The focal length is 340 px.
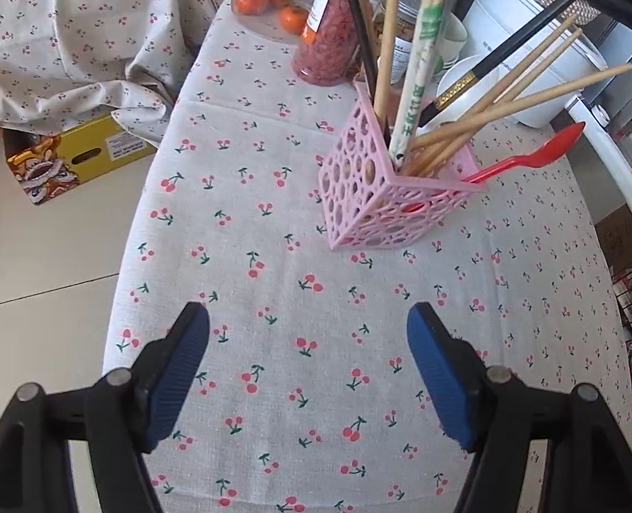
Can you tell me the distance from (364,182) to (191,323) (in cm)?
13.4

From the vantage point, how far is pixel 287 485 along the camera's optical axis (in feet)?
0.572

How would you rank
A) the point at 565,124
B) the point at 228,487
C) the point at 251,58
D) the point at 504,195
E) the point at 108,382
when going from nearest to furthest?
1. the point at 108,382
2. the point at 228,487
3. the point at 251,58
4. the point at 504,195
5. the point at 565,124

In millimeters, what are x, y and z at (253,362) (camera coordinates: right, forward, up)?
(-38, 202, -67)

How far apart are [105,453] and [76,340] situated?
0.502 m

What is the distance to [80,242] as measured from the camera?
47.2 centimetres

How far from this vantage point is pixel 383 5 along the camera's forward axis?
0.246 meters

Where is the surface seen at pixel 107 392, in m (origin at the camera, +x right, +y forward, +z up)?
(-0.050, 0.066, -0.035)

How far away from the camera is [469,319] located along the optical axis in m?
0.263

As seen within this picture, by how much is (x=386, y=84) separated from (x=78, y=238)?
54.2 centimetres

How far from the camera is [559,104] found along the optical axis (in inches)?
14.60

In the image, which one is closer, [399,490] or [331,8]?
[399,490]

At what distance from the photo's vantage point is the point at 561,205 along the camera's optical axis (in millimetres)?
386

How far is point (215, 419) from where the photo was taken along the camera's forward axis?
18.1 centimetres

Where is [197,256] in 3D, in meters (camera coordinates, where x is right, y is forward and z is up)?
(-0.079, 0.218, -0.001)

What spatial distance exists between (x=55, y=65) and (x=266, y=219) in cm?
39.9

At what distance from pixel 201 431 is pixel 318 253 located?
147 millimetres

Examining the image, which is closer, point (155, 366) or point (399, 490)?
point (155, 366)

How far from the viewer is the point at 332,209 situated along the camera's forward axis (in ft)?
0.818

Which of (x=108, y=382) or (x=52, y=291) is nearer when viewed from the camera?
(x=108, y=382)

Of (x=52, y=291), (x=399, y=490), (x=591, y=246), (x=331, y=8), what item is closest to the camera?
(x=399, y=490)

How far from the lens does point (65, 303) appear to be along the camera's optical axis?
0.430 metres

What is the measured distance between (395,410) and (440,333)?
0.481ft
